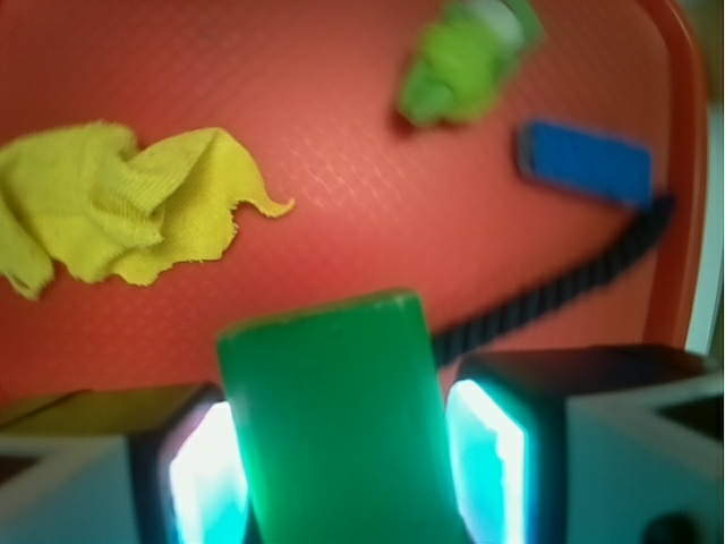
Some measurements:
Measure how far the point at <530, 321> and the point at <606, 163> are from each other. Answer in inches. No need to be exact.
~3 inches

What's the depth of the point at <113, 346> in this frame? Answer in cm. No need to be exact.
Roughly 20 centimetres from the viewpoint.

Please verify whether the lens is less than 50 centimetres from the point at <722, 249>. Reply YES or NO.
YES

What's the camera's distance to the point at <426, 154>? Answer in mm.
Its depth is about 183 millimetres.

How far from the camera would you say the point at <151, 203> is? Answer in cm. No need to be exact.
Approximately 14 centimetres.

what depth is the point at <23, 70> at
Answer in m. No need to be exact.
That's 0.17 metres.

